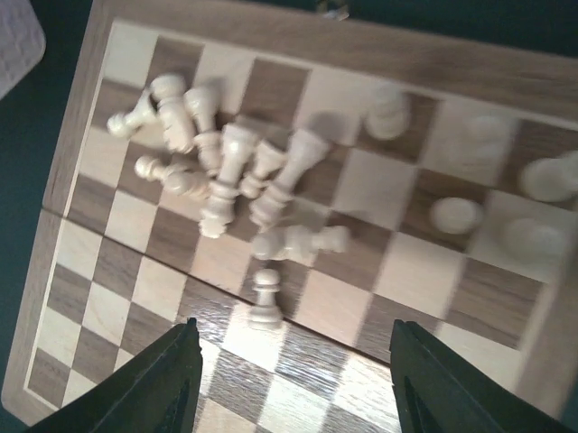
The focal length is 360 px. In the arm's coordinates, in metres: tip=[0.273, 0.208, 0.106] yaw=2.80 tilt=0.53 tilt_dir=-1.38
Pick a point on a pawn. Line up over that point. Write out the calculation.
Pawn: at (265, 317)
Going straight down, the gripper lands at: (339, 289)
Gap right in the picture ≈ -0.032 m
Gap up in the picture ≈ -0.012 m
Picture right, in the arm's axes = (cos(yaw), sin(yaw)) = (cos(2.80), sin(2.80)) = (-0.942, 0.335)
Picture up, in the arm's axes = (-sin(yaw), cos(yaw)) = (-0.335, -0.942)
Move = gap right × picture right + gap up × picture up = -0.032 × (-0.942, 0.335) + (-0.012) × (-0.335, -0.942) = (0.034, 0.001) m
Goal = tip + move = (0.273, 0.208) + (0.034, 0.001) = (0.307, 0.209) m
Length of the move = √(0.034² + 0.001²) = 0.034 m
Lined up to begin with (within 0.02 m)? 0.034 ≥ 0.02, so no
